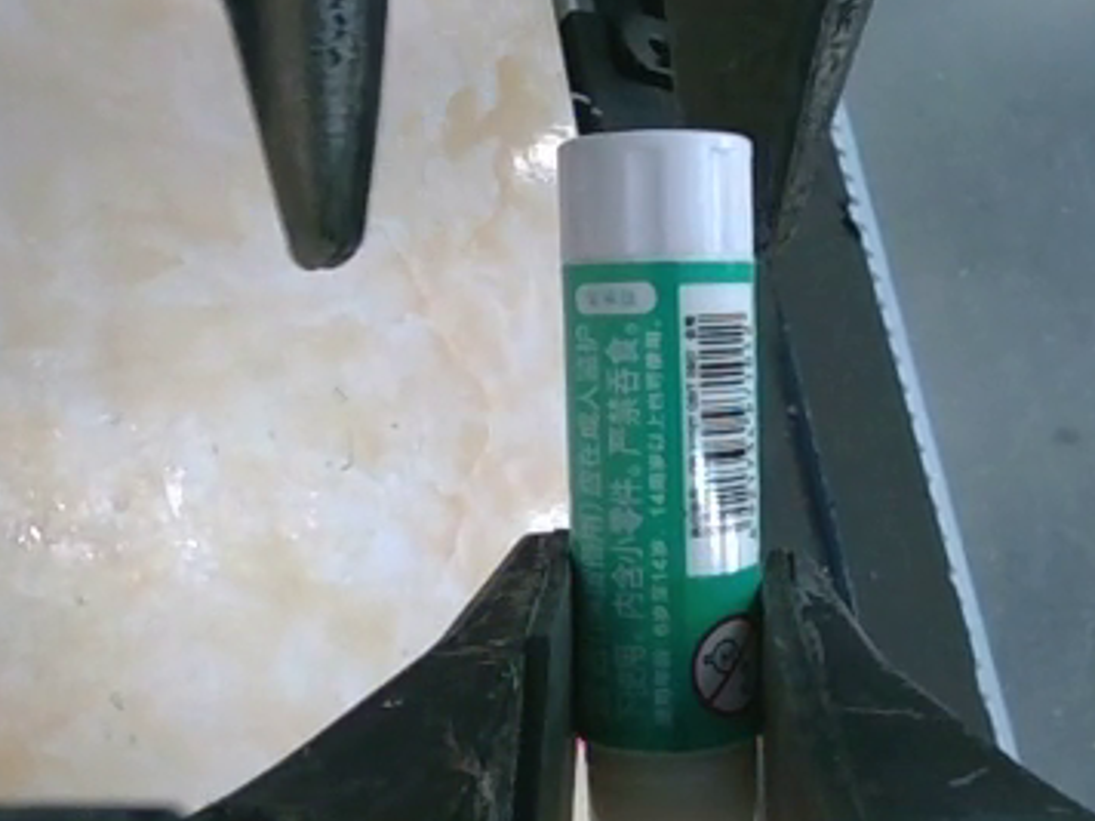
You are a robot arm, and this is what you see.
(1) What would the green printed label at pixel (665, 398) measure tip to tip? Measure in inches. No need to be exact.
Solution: Around 2 inches.
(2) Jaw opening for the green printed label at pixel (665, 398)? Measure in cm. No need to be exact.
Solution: Around 2 centimeters.
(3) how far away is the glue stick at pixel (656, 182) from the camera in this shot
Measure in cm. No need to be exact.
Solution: Around 12 centimeters.
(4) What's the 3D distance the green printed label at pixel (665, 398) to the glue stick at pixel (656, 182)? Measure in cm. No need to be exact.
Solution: Around 2 centimeters.
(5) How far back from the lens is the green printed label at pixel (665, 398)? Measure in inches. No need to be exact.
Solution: Around 5 inches.
